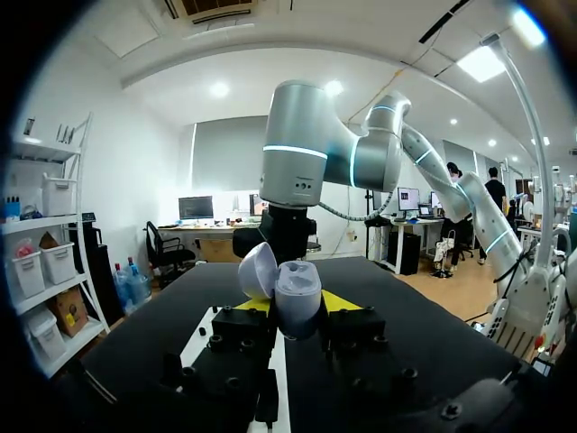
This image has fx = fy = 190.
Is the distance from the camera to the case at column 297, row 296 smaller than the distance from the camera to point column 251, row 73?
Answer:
Yep
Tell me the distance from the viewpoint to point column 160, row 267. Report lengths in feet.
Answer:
6.6
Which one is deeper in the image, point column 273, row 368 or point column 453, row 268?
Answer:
point column 453, row 268
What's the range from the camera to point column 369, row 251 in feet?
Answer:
9.6
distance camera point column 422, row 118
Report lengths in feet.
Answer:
8.0
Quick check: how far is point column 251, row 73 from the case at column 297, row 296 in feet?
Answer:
7.9
